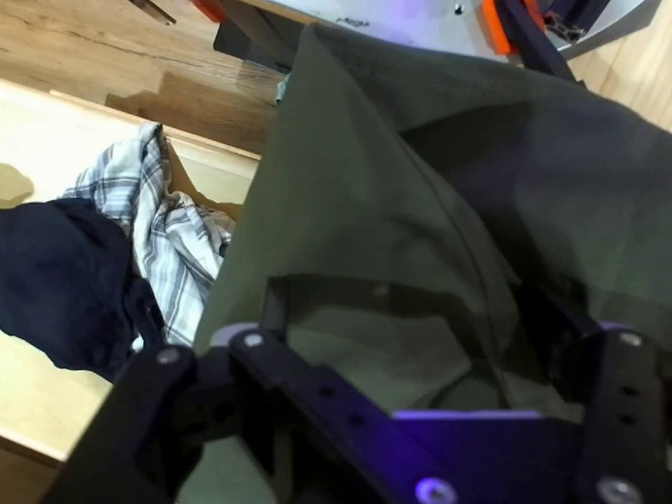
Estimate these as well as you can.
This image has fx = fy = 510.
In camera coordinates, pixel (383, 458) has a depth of 75mm.
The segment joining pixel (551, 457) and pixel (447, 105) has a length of 110mm.
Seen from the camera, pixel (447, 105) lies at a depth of 163mm.
